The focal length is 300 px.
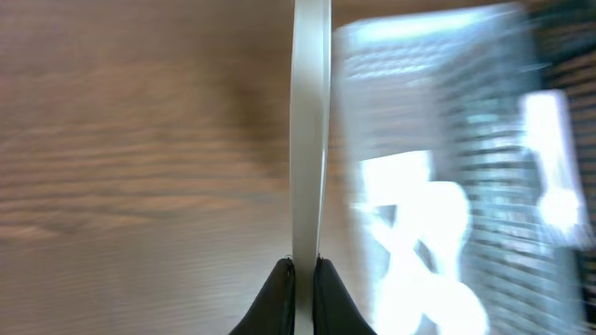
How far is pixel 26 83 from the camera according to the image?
26.3 centimetres

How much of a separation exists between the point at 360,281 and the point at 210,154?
0.605ft

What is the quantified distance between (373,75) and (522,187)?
0.185 metres

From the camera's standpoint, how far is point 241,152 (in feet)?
0.925

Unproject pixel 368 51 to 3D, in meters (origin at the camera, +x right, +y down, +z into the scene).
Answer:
(0.055, -0.094, 0.244)

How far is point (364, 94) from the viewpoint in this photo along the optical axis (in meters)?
0.296

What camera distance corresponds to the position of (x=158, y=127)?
0.275m

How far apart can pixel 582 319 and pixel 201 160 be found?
1.308 feet

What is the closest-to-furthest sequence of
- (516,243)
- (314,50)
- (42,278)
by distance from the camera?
(314,50)
(42,278)
(516,243)

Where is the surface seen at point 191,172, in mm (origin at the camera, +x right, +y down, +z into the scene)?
(-99, 4, 275)

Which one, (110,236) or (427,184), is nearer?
(110,236)

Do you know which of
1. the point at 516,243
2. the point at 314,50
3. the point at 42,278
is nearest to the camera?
the point at 314,50

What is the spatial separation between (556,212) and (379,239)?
0.184 meters

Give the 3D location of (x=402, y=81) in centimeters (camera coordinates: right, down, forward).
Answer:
(10.2, -8.7, 30.1)

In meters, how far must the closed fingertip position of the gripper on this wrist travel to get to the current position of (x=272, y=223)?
0.188

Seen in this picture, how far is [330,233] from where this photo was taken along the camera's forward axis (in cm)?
28.6

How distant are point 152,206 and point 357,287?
0.665 ft

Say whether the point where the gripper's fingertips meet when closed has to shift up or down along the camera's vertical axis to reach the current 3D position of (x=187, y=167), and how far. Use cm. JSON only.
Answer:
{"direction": "up", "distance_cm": 3.4}

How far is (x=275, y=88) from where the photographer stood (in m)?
0.289

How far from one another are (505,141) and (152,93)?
342 millimetres

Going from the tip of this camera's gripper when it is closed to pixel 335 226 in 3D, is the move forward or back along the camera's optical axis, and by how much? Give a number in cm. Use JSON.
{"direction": "forward", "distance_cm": 19.1}

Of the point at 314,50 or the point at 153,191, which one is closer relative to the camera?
the point at 314,50

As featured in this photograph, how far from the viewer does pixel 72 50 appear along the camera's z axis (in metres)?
0.269

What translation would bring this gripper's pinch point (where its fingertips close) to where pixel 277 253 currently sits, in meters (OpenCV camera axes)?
(-0.021, 0.046, 0.185)

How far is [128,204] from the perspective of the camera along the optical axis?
0.877 feet

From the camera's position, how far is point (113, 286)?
10.30 inches

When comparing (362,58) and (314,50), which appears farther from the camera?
(362,58)
